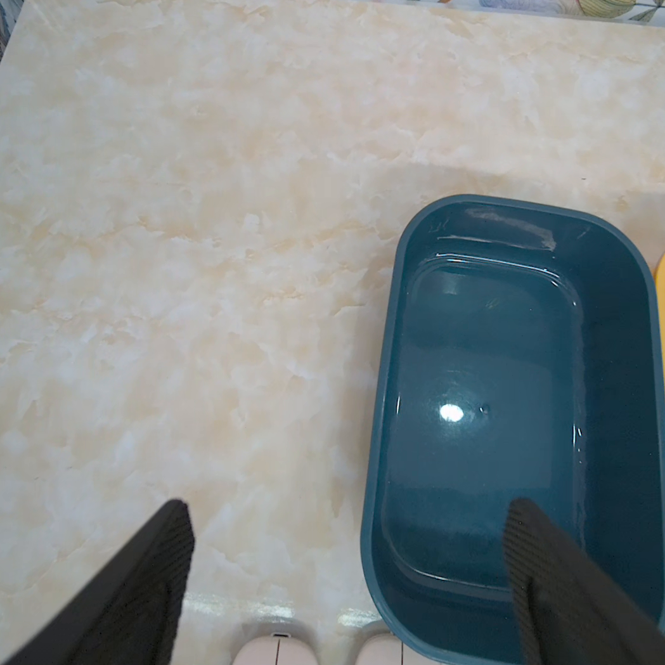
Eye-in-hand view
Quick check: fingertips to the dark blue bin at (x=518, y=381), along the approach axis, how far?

roughly 184mm

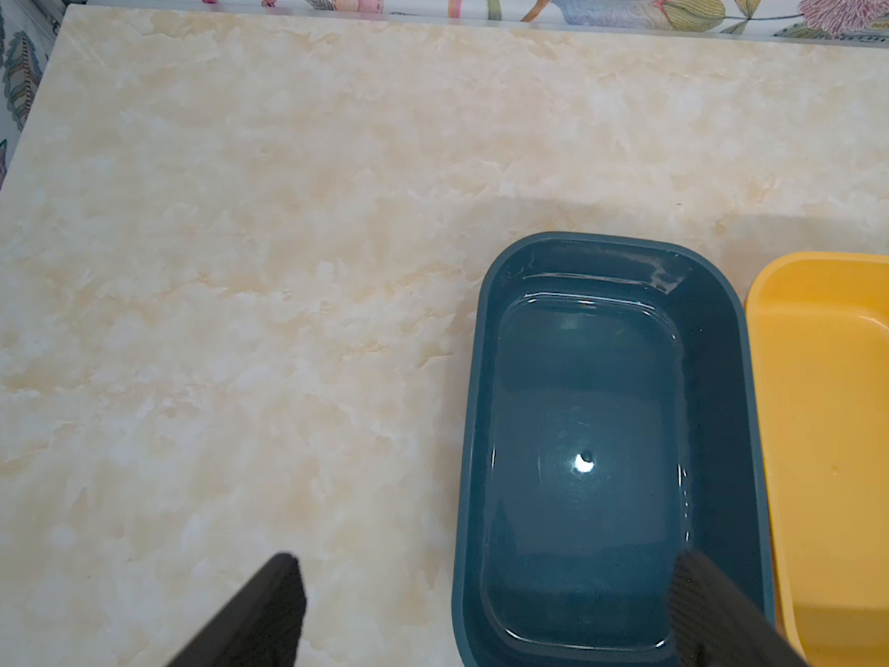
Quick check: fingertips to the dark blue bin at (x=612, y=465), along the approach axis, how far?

roughly 188mm

